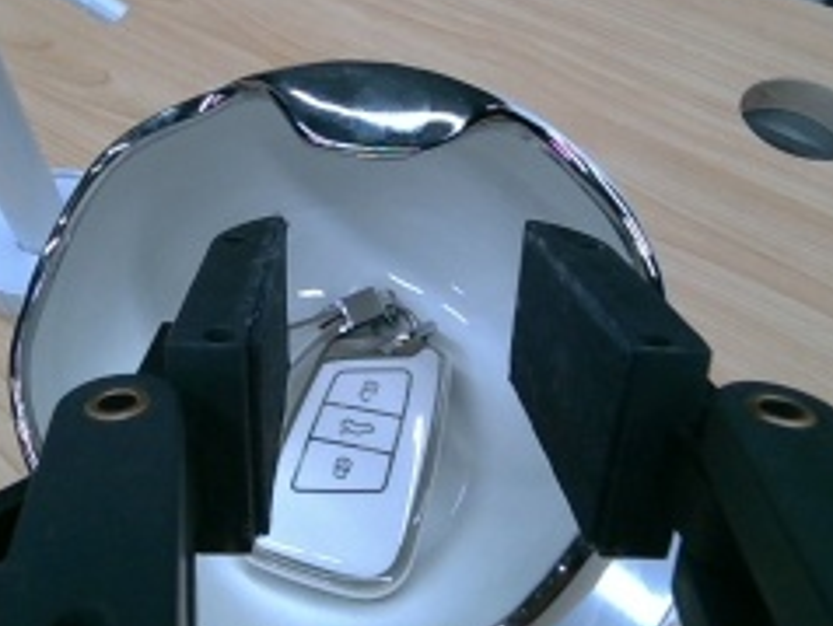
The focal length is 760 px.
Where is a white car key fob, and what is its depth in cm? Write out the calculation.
Location: (372, 407)
Edge pixels: (323, 589), (390, 339)
Size in the image = √((390 - 323)² + (589 - 339)²) = 259 px
Physical size ≈ 6.5 cm
Distance from the camera = focal length × physical size / size in the image = 760 × 6.5 / 259 = 19.1 cm
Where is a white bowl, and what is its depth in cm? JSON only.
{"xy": [365, 180], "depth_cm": 19.3}
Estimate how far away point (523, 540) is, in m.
0.159
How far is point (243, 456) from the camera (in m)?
0.078
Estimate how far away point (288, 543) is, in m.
0.175
